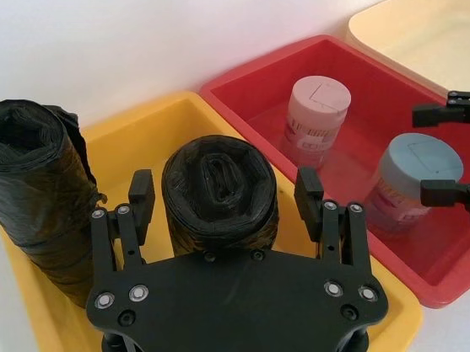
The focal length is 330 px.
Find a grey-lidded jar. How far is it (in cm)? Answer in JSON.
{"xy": [412, 168], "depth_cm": 23.1}
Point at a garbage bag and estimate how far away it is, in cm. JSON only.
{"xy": [218, 201], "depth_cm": 13.3}
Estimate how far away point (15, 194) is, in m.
0.135
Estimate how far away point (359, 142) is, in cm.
36.6
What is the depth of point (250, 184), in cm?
14.2
